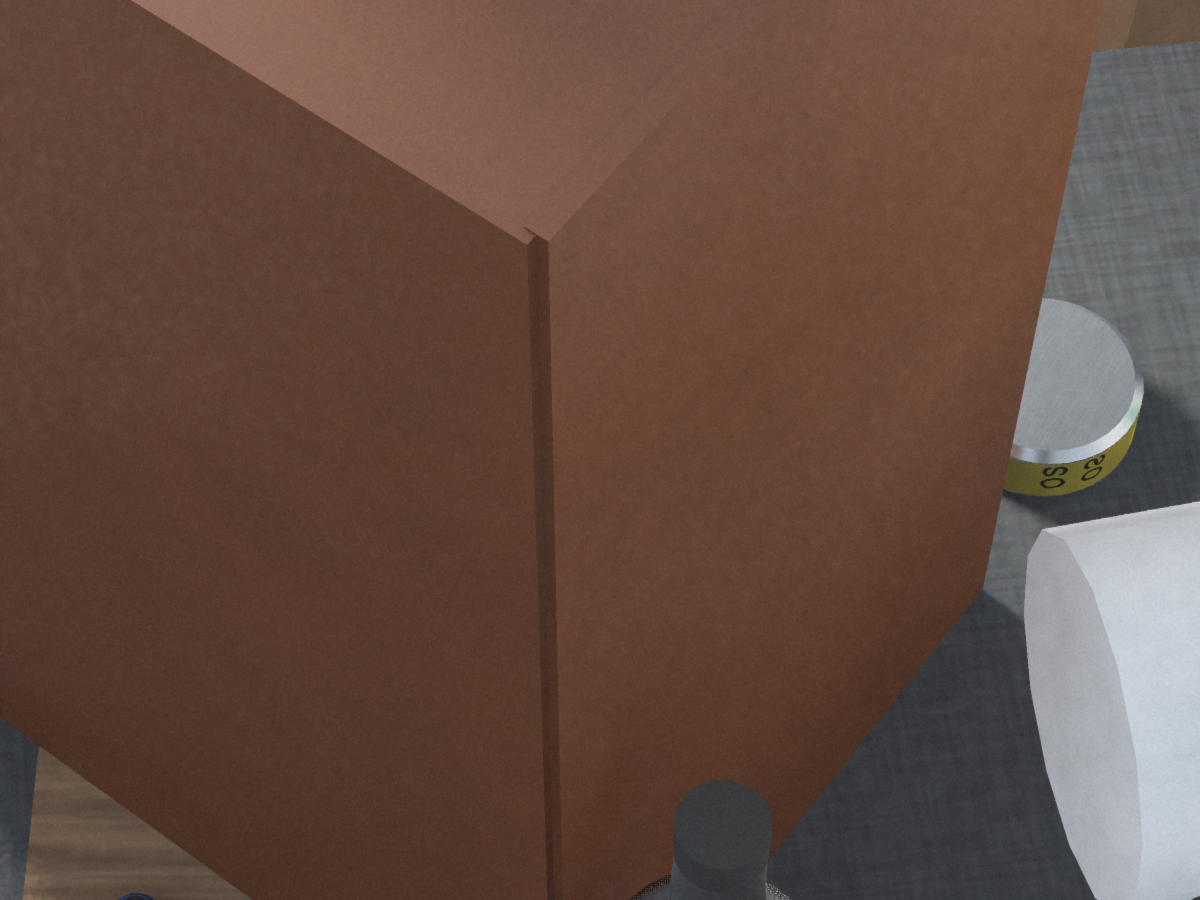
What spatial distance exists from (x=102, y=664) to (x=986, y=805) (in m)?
0.37

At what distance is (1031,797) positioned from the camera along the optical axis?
52.48 inches

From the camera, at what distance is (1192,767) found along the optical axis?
825 millimetres

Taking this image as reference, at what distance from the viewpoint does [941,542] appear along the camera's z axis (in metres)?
1.27

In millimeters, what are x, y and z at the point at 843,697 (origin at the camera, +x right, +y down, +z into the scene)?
(95, 96, 1274)

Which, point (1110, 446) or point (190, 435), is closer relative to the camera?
point (190, 435)

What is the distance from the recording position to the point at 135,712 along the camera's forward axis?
1227 millimetres

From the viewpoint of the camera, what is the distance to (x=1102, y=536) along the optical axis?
857 mm

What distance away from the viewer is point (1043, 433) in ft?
4.54

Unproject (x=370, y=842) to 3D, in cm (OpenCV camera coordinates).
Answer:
(-8.2, 13.9, 116.1)

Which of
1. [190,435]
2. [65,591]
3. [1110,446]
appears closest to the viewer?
[190,435]

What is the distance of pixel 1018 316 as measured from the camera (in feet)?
3.88

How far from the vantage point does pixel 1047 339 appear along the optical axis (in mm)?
1409

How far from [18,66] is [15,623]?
1.342 ft

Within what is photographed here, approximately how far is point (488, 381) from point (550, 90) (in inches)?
3.25

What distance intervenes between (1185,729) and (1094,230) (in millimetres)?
684

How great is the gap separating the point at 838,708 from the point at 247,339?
434mm

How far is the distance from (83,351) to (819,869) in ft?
1.48

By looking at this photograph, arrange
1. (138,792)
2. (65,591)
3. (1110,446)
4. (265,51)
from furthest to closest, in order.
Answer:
1. (1110,446)
2. (138,792)
3. (65,591)
4. (265,51)

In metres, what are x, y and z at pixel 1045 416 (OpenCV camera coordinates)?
(0.189, -0.014, 1.388)

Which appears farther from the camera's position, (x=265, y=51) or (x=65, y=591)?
(x=65, y=591)

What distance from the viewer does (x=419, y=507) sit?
3.013ft

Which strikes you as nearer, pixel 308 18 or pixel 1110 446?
pixel 308 18
